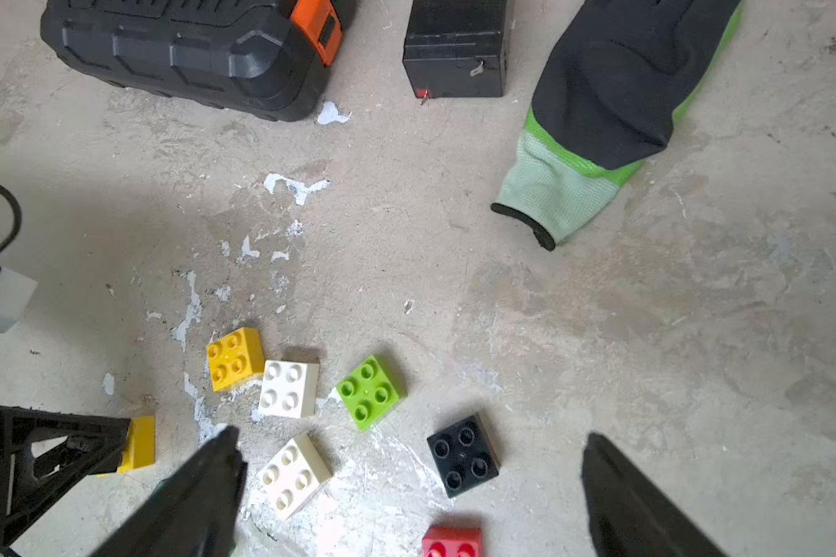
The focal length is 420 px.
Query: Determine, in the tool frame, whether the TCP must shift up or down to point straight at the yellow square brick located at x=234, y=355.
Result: down
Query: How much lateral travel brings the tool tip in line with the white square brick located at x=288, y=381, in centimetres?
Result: left 7.7
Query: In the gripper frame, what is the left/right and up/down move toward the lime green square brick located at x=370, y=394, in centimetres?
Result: left 2.2; down 12.2
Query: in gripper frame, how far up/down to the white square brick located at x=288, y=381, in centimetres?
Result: down 12.4
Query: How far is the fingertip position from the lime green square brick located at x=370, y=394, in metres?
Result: 0.178
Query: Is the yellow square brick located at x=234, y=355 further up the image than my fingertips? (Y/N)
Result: Y.
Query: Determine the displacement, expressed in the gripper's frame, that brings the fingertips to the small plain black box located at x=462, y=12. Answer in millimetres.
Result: right 39; up 79; forward 262
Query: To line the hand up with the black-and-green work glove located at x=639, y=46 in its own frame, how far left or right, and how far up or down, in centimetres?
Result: right 15.7; up 6.1
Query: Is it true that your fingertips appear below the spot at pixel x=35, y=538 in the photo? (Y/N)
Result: N.
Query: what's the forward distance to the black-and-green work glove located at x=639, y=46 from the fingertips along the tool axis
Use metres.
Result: 0.240
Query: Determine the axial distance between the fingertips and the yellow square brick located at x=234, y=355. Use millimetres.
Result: 162
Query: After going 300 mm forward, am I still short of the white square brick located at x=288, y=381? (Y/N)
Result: N.
